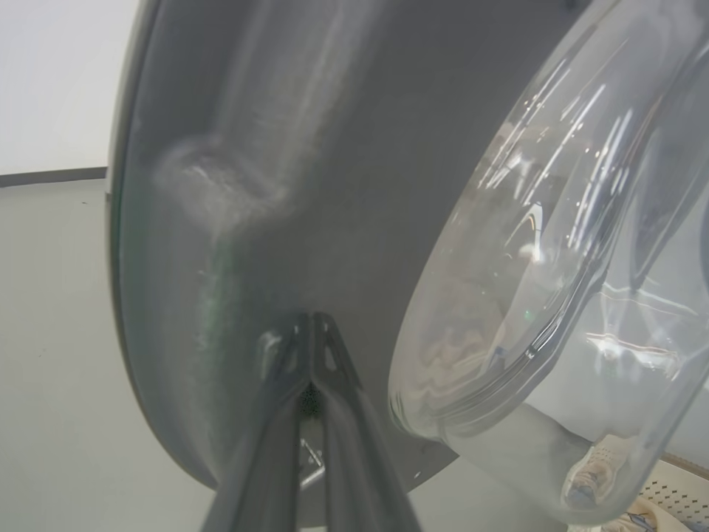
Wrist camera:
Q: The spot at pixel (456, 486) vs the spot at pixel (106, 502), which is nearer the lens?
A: The spot at pixel (106, 502) is nearer the lens.
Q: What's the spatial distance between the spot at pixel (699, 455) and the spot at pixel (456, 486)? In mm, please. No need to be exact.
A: It's about 302 mm.
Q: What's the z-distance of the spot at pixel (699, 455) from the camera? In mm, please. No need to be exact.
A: Somewhere near 471 mm.
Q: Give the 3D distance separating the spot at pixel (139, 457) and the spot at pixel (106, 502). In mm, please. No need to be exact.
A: About 62 mm.
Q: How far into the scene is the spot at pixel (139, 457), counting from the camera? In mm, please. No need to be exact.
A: It's 480 mm away.
